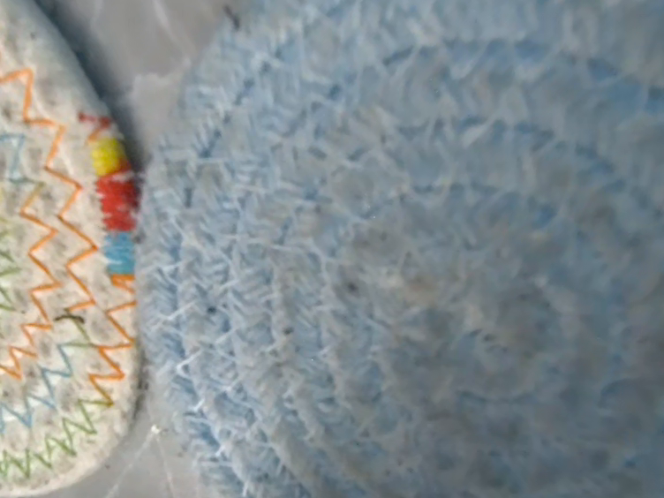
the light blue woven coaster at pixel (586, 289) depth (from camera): 77 millimetres
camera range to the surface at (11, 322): 106 millimetres
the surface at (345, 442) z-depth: 91 millimetres
